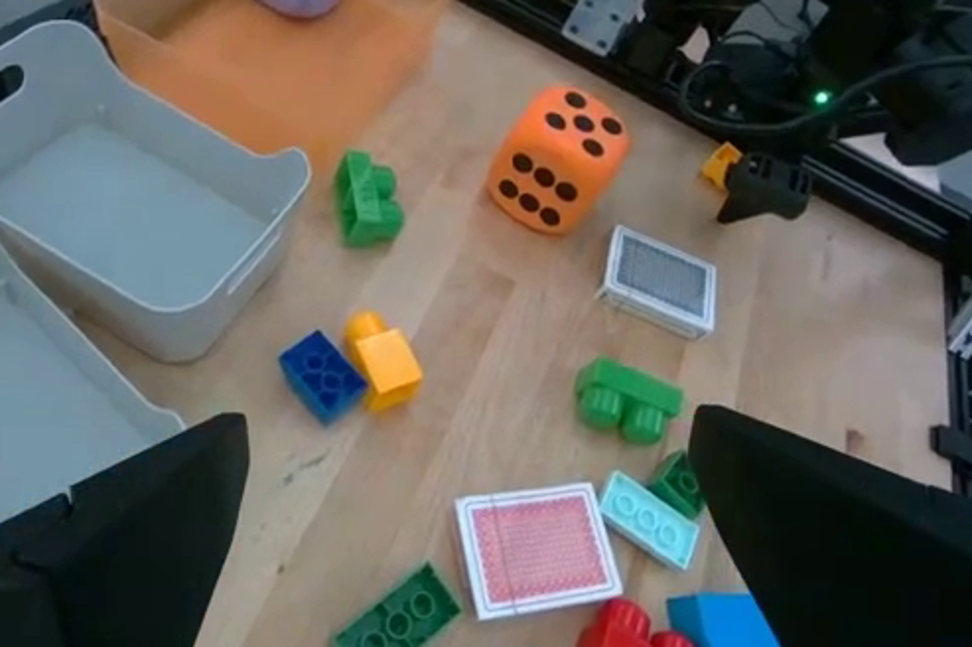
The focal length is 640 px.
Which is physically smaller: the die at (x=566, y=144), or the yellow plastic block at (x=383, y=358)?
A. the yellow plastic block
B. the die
A
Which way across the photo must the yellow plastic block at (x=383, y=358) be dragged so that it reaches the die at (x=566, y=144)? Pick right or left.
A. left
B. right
B
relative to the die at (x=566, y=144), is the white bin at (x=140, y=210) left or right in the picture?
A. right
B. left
B
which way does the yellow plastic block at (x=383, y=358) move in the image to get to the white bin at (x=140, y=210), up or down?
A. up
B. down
A
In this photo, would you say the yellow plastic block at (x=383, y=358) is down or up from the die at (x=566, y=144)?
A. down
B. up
A
